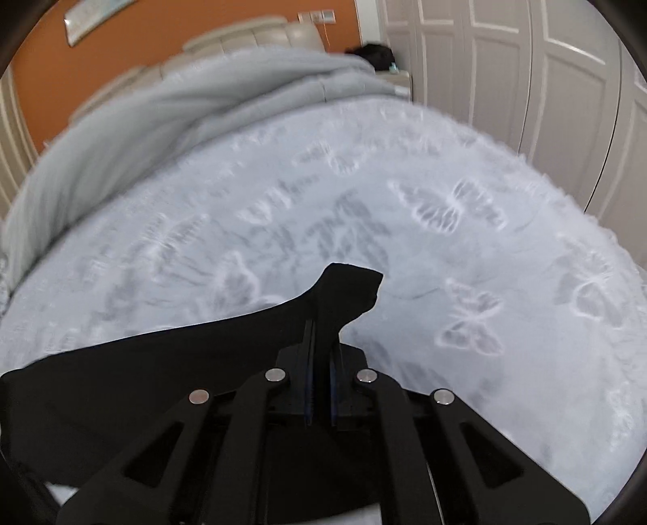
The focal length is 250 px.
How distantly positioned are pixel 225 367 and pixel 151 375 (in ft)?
0.22

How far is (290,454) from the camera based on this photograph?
0.330 feet

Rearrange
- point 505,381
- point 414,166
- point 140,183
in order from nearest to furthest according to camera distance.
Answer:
point 505,381
point 414,166
point 140,183

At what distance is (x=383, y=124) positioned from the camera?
363 mm

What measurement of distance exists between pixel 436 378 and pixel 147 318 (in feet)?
0.76

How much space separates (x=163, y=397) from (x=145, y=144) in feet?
1.92

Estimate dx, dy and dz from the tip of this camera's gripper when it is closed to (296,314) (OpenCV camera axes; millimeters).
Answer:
(-17, -4, 27)

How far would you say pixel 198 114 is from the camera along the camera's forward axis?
48.3cm

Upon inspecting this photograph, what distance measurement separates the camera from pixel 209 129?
505mm

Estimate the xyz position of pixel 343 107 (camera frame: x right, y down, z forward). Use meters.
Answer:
(0.048, -0.338, 0.465)

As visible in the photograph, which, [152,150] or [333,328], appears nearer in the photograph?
[333,328]

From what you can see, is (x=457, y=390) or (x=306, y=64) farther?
(x=306, y=64)

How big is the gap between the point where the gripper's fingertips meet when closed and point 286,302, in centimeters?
4.4

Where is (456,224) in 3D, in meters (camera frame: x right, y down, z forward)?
(0.118, -0.033, 0.192)

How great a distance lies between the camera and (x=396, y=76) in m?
1.04

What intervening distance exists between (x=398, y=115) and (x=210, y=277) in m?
0.42

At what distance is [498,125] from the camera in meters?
0.77

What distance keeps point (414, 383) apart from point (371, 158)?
0.26m

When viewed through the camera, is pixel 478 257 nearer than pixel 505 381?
No

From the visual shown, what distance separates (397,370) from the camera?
12.8cm

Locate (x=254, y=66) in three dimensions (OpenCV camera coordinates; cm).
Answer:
(-18.1, -53.3, 49.7)

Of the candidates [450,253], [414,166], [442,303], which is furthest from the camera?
[414,166]

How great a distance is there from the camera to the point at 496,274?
0.15 metres

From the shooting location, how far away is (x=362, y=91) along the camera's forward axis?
1.849ft

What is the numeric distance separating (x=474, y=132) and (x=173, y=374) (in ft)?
1.67

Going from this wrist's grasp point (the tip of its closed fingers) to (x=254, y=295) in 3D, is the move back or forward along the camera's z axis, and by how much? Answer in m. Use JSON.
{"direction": "forward", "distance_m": 0.050}

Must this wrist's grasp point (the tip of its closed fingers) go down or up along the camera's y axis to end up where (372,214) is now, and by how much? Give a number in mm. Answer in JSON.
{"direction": "up", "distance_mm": 80}
